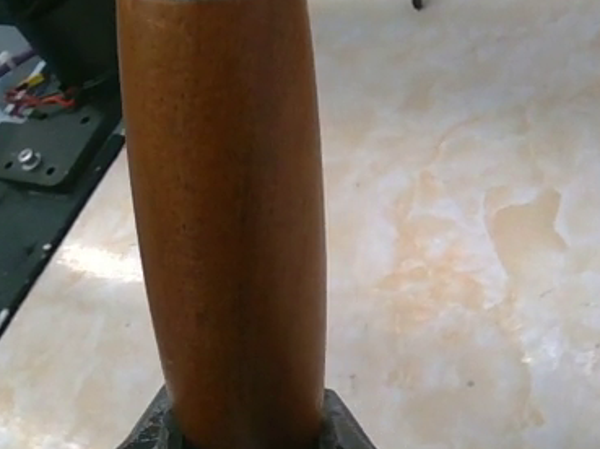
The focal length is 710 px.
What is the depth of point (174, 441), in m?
0.112
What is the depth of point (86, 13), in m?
0.407
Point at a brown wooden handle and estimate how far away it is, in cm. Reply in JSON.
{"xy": [217, 56], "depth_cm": 7.9}
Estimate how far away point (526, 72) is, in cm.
32.1
